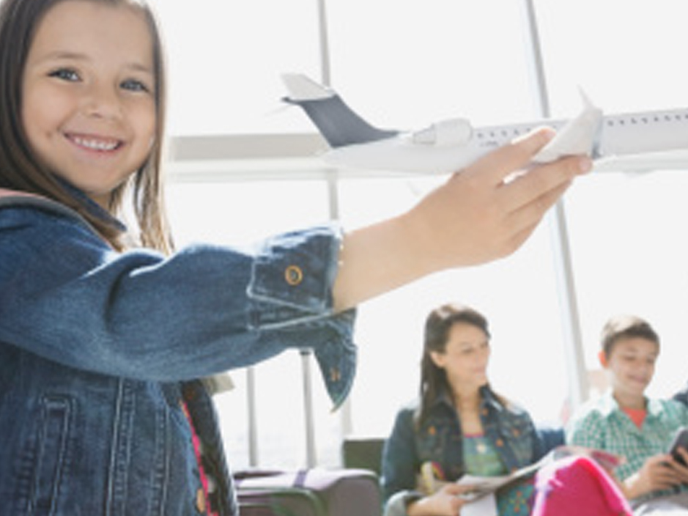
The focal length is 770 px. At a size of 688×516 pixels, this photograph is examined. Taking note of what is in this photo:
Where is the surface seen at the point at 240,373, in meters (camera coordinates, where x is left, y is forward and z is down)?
(0.48, 3.62, 0.53)

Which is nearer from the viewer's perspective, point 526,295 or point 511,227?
point 511,227

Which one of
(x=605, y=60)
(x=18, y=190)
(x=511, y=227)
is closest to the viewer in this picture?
(x=511, y=227)

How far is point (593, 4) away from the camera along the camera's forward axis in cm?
479

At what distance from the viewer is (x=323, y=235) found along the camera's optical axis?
488 millimetres

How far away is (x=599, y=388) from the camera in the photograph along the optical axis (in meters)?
4.22

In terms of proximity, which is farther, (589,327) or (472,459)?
(589,327)

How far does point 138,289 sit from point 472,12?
454 cm

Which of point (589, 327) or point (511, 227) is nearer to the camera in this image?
point (511, 227)

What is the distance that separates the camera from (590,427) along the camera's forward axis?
295cm

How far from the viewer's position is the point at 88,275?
49cm

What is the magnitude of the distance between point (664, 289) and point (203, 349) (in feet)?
13.9

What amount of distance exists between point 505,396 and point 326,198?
1740mm

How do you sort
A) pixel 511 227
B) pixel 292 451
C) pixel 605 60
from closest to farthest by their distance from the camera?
pixel 511 227, pixel 292 451, pixel 605 60

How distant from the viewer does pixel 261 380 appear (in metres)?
3.94

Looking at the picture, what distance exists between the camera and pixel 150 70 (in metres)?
0.77

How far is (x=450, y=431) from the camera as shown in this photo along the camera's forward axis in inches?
107

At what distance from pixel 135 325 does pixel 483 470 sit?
2.38m

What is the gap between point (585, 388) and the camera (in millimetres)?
4189

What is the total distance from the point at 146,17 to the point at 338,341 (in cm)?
44

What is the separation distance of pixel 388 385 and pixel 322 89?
9.68 feet

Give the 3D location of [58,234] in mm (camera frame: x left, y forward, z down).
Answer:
(202, 531, -16)

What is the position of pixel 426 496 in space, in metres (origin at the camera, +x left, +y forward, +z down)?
(-0.26, 2.56, 0.75)
